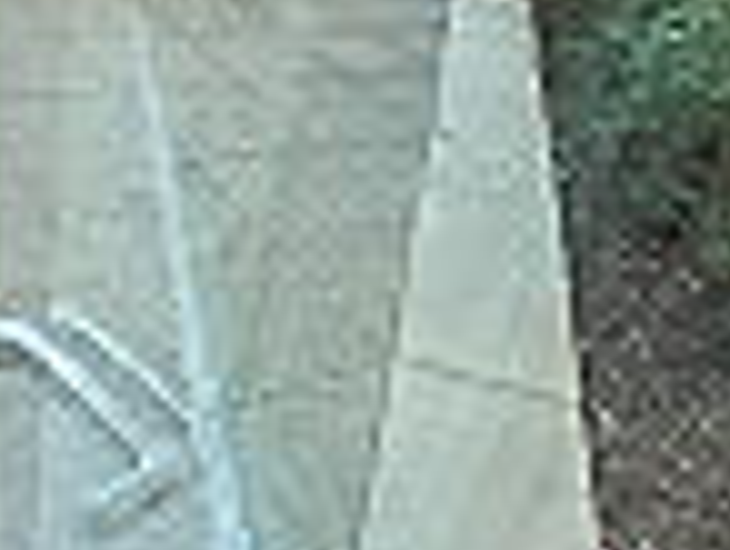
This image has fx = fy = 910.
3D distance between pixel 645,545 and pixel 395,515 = 510 millimeters
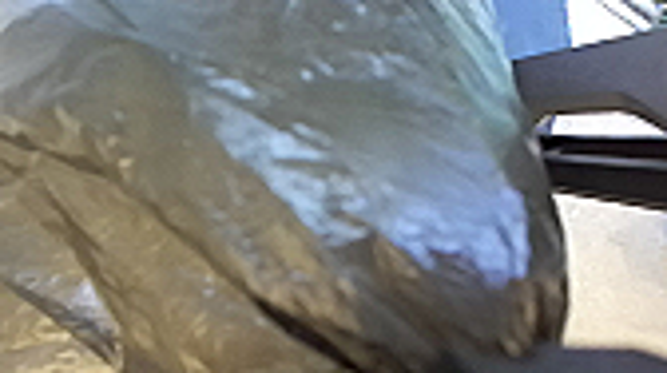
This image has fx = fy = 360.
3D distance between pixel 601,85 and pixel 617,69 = 9 millimeters
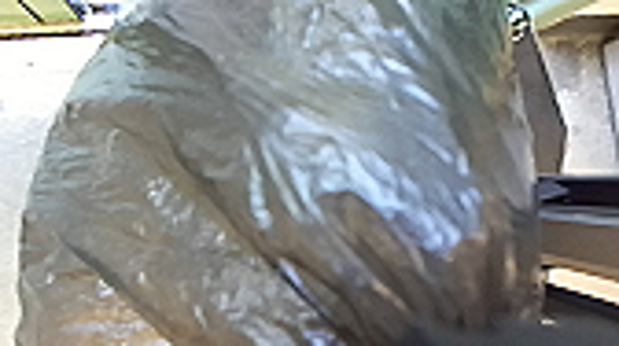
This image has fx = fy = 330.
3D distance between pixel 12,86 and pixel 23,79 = 36 millimeters
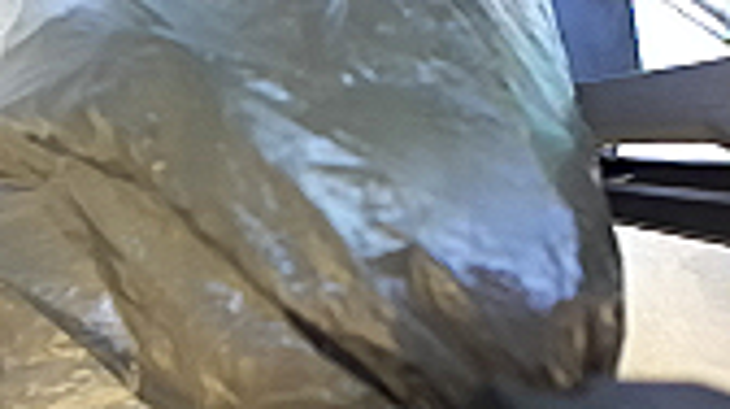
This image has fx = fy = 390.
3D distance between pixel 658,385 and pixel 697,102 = 151 millimeters
